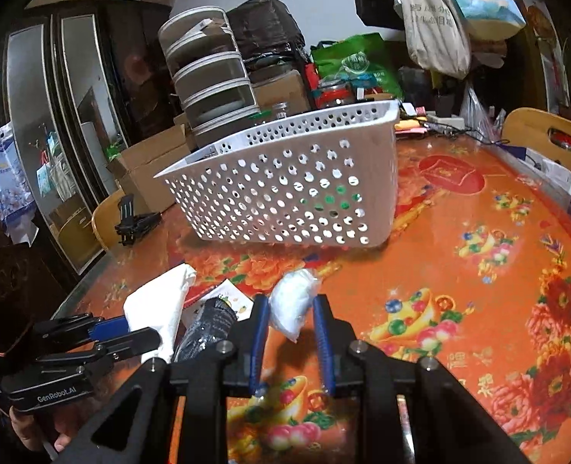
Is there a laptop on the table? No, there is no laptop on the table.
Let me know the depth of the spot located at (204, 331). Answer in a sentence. The distance between the camera and the spot located at (204, 331) comes out to 145 millimetres.
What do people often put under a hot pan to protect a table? A trivet or heat-proof mat
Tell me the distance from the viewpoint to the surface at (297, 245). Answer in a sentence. Measured from the camera, the surface at (297, 245) is 272 millimetres away.
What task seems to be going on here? Grippers seem to be picking up small items from the table, perhaps to tidy them away.
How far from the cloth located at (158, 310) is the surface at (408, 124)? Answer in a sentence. The estimated distance from the cloth located at (158, 310) to the surface at (408, 124) is 646 millimetres.
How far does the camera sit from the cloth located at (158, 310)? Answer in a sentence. In camera coordinates, the cloth located at (158, 310) has a depth of 160 millimetres.
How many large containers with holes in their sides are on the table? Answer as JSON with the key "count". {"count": 1}
